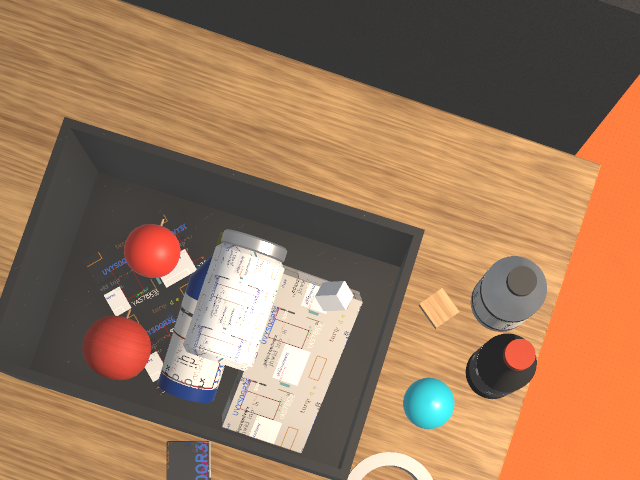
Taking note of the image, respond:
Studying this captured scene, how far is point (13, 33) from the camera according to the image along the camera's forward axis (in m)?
1.804

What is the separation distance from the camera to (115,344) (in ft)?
5.395

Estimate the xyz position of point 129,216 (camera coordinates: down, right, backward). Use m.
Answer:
(-0.027, -0.217, -1.767)

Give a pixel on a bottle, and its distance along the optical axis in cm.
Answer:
[508, 293], 160.2 cm

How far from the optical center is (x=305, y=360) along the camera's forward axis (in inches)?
65.52

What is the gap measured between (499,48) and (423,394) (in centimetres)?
46.3

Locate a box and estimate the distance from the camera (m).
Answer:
(290, 365), 1.665 m

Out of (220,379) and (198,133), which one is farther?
(198,133)

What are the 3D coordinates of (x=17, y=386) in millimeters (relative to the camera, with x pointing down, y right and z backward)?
(164, -339, -1738)

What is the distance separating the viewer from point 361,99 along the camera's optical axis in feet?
5.890

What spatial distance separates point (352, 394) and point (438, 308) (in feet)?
0.447

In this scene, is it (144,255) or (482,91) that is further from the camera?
(482,91)

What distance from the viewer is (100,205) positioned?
1769mm

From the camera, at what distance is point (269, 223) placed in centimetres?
175.1

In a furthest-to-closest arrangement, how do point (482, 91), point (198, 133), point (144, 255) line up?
point (482, 91) → point (198, 133) → point (144, 255)

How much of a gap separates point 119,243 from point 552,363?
1.042 meters

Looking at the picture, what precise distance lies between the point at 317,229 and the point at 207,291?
0.566ft

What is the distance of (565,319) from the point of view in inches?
101.13

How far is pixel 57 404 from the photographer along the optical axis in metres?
1.735
